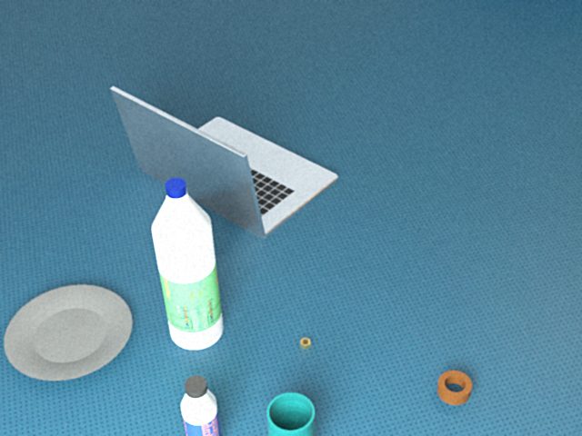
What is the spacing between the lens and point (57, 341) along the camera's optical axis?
1.40 meters

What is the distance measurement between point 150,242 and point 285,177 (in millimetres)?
305

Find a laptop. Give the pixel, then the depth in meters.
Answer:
[223, 166], 1.485 meters

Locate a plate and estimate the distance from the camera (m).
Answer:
[67,332], 1.408 m

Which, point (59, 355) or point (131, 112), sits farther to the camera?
point (131, 112)

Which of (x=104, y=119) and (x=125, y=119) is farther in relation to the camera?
(x=104, y=119)

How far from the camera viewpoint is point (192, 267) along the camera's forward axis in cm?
126.0

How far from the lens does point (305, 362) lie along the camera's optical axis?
135.3 centimetres

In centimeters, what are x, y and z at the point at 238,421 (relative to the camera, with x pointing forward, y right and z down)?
(127.1, -7.9, 30.7)

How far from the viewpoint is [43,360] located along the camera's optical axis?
1364 mm

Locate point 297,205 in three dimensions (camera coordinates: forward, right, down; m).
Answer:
(1.627, 0.013, -0.024)

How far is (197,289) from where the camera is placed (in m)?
1.29

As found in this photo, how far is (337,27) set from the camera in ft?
7.13

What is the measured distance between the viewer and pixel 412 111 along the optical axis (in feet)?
6.17

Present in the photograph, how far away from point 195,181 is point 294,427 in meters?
0.55

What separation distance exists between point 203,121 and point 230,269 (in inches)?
18.72

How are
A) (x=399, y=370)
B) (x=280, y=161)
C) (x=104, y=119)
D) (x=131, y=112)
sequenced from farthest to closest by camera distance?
1. (x=104, y=119)
2. (x=280, y=161)
3. (x=131, y=112)
4. (x=399, y=370)

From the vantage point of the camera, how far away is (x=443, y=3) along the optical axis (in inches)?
88.96

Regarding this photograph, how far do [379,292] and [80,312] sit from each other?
51.4cm
